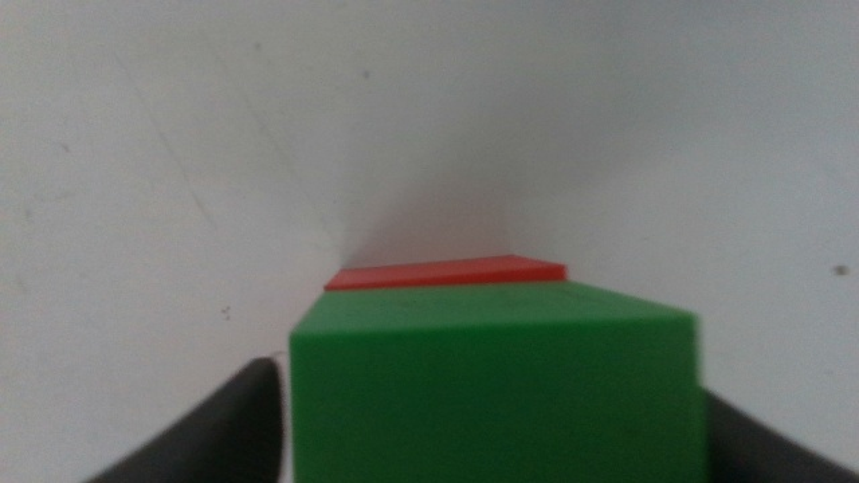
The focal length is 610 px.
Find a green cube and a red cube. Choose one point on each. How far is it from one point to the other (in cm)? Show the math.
Green cube: pixel (497, 389), depth ≈ 7.2 cm
Red cube: pixel (450, 274), depth ≈ 15.3 cm
Gap in the image plane ≈ 1.0 cm
Depth gap = 15.3 - 7.2 = 8.1 cm
Total distance = √(gap in the image plane² + depth gap²) = √(1.0² + 8.1²) = 8.2 cm
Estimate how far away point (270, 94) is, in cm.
16.6
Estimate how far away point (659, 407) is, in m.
0.081
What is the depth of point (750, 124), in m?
0.174
